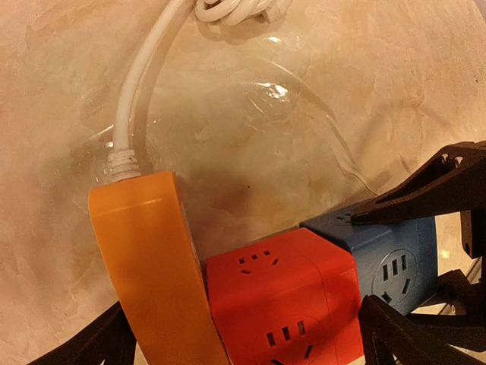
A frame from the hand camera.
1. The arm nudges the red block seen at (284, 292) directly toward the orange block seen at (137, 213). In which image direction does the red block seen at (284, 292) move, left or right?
left
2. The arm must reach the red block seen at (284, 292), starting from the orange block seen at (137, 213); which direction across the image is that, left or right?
right
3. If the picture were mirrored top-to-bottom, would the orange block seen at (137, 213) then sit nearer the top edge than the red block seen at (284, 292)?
no
